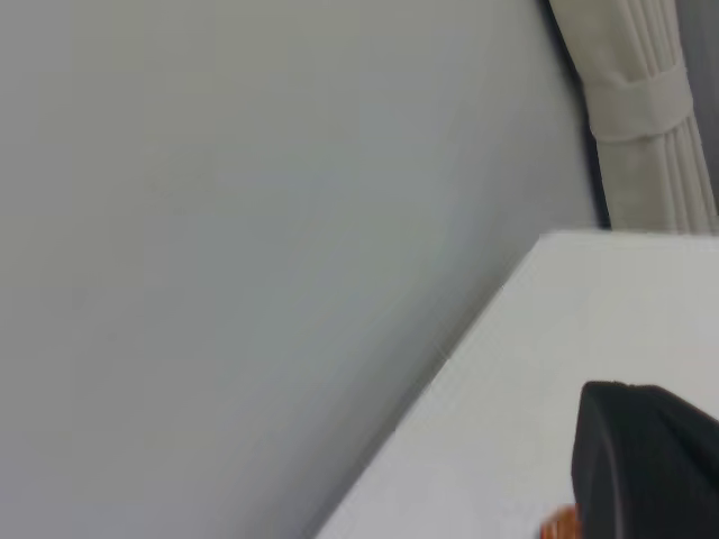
[request] When you look at this picture and think about how far things are from the camera, which would you say is nearer, the spot at [433, 245] or the spot at [51, 511]?
[reply] the spot at [51, 511]
[request] I want to know how far the spot at [248, 241] is from the camera. Measure in inches.
[reply] roughly 27.7 inches
[request] I want the one farther from the camera, the spot at [174, 314] or the spot at [500, 434].
[reply] the spot at [500, 434]
[request] What distance is there between the spot at [174, 314] and the spot at [433, 245], in inches?
[reply] roughly 16.1 inches
[request] please estimate depth for the spot at [402, 165]
Measure in inches.
[reply] roughly 34.5 inches
[request] How far is the spot at [500, 434] to the spot at [402, 165], in inches?
[reply] roughly 13.9 inches
[request] Report the depth value at the spot at [592, 110]. Measure in inches.
[reply] roughly 51.0 inches
[request] how far between the spot at [51, 511] and the spot at [248, 241]
Measure in inches.
[reply] roughly 11.8 inches
